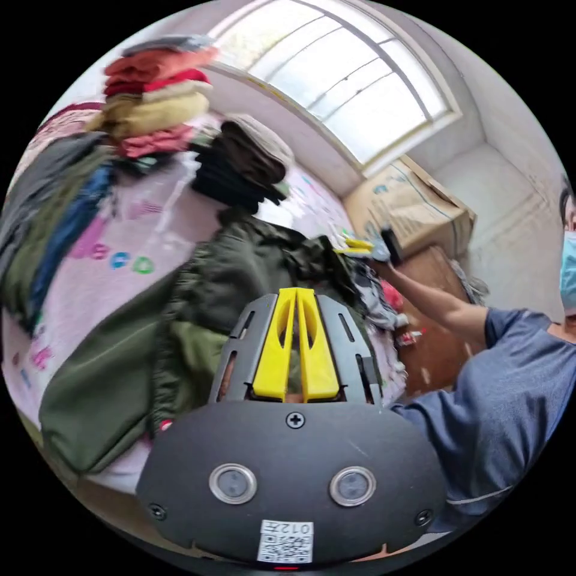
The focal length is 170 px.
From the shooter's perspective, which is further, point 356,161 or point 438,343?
point 356,161

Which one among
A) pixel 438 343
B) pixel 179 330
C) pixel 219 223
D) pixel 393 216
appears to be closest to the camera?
pixel 179 330

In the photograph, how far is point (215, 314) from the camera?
0.35m

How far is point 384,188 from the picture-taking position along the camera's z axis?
1584 millimetres

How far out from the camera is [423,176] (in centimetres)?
123.2

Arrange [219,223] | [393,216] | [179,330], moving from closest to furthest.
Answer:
[179,330]
[219,223]
[393,216]

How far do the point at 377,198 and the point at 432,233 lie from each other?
0.81 meters

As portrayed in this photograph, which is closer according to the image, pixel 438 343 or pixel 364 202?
pixel 438 343

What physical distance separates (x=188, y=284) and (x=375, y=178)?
2403 mm

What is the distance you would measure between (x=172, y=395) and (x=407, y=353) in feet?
5.12

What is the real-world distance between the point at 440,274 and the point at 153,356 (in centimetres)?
178.8

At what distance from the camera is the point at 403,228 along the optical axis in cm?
131.9

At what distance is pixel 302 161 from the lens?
1.75 m

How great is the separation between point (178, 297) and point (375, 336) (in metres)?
1.13

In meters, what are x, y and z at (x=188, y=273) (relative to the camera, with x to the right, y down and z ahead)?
(-0.249, -0.049, 0.367)

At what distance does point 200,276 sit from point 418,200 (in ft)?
6.50

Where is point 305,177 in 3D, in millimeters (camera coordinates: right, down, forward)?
(151, -1216, 1538)

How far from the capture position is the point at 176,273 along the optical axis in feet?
1.24

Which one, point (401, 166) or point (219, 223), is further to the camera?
point (401, 166)

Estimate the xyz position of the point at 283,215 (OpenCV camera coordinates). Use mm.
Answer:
(-41, -445, 903)

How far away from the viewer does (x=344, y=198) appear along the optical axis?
2.12 meters

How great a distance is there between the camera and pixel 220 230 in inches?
20.27

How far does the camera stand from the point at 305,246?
75.4 cm
